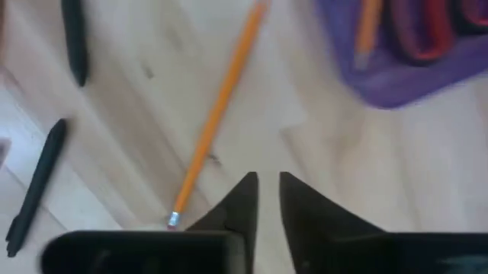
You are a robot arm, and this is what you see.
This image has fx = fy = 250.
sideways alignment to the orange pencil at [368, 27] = 6.2 cm right
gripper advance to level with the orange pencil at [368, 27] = 6.3 cm
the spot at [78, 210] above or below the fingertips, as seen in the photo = below
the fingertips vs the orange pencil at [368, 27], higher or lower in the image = lower
